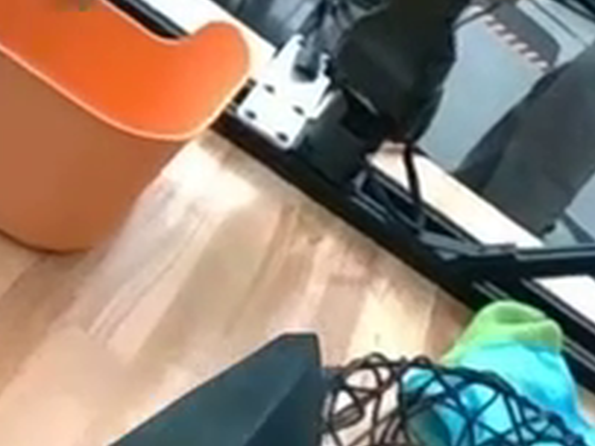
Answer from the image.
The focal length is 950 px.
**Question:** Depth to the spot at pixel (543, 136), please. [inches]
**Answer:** It's about 77.6in away.

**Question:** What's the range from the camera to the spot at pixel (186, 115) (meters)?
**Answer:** Looks like 0.645m.

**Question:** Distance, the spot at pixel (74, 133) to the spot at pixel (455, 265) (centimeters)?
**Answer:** Just about 37.7cm.

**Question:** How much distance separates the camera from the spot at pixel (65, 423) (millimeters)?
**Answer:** The camera is 512mm from the spot at pixel (65, 423).

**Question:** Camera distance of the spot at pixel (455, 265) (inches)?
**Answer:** About 30.9in from the camera.

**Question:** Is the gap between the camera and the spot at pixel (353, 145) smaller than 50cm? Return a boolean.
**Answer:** False

